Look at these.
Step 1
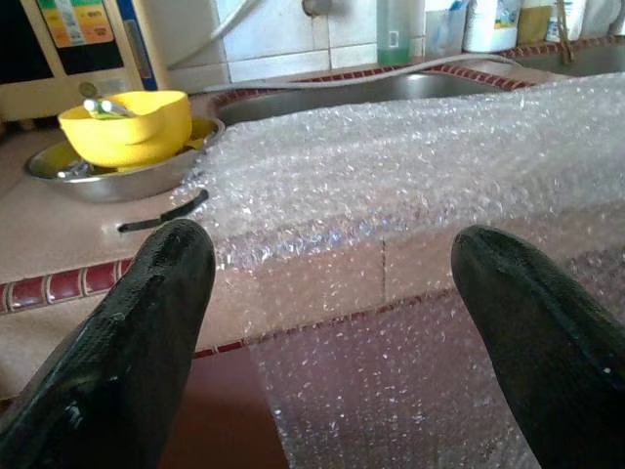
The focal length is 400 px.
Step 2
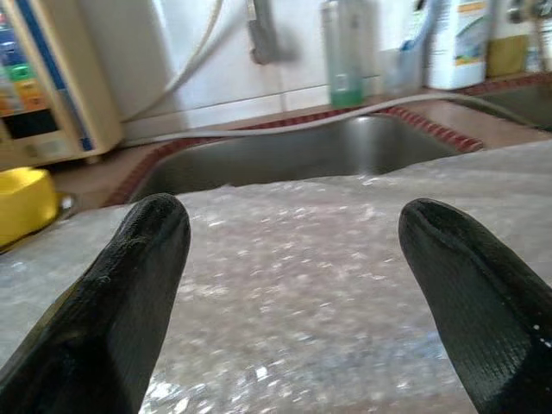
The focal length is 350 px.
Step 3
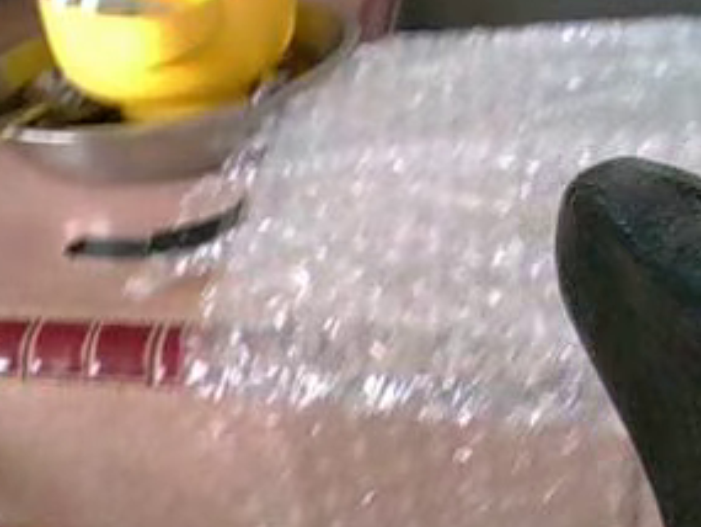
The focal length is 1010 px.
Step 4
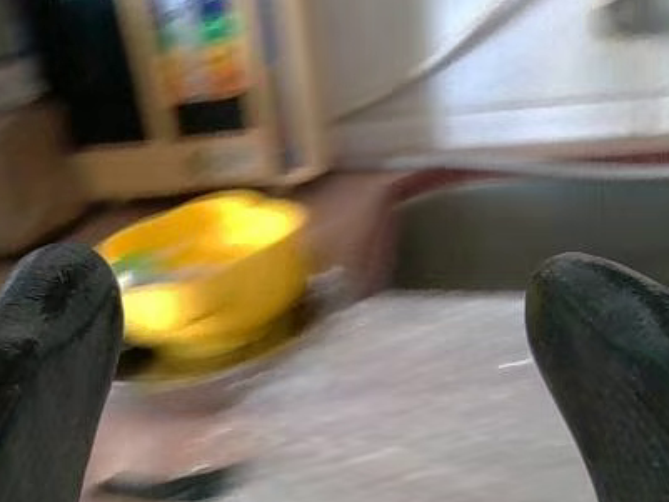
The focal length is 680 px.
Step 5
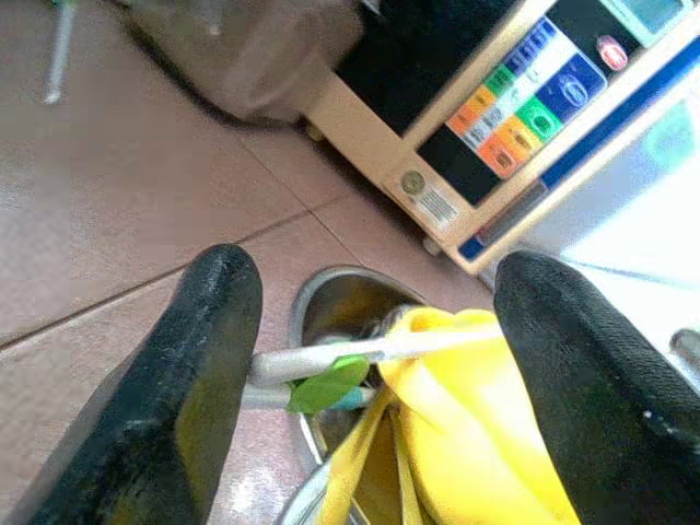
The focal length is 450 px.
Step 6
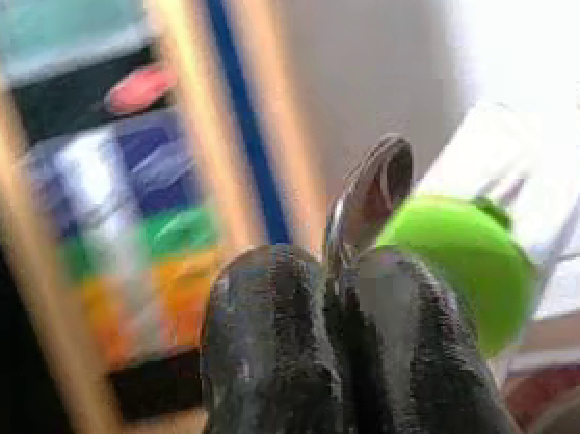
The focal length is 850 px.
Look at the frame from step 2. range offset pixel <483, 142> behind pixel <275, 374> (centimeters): 22.6
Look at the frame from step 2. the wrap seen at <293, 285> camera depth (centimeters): 19.5
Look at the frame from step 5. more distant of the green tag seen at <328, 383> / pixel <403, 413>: pixel <403, 413>
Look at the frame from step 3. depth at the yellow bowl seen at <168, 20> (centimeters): 35.4
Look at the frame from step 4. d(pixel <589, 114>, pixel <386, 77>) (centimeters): 20.0
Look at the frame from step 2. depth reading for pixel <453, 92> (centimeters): 61.1
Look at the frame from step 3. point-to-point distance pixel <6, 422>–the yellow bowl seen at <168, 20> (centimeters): 15.4
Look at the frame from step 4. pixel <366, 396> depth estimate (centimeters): 26.7
